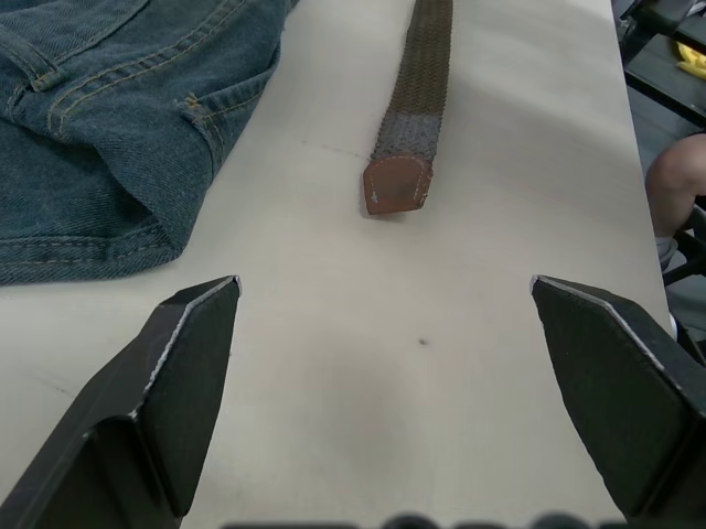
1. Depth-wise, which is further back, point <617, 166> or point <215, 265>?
Of point <617, 166> and point <215, 265>, the one sitting further away is point <617, 166>.
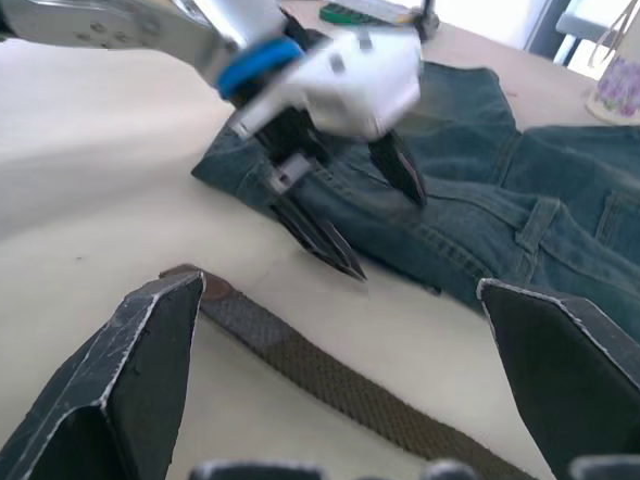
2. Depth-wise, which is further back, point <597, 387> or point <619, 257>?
Of point <597, 387> and point <619, 257>, the one sitting further away is point <619, 257>.
